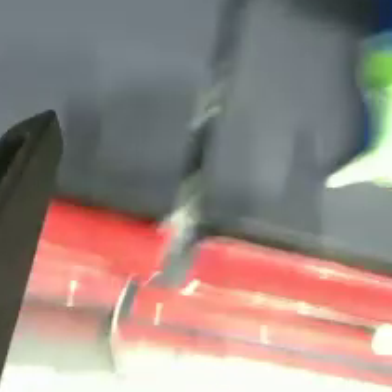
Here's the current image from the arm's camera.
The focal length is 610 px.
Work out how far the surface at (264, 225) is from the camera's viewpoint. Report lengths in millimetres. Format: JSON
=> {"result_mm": 307}
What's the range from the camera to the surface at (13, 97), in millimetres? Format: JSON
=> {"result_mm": 297}
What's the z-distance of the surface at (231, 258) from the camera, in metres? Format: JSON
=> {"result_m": 0.302}
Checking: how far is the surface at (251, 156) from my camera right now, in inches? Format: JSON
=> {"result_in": 12.4}
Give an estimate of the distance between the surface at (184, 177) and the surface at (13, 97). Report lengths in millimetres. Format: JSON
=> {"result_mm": 91}
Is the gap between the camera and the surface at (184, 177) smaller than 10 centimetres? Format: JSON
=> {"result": false}
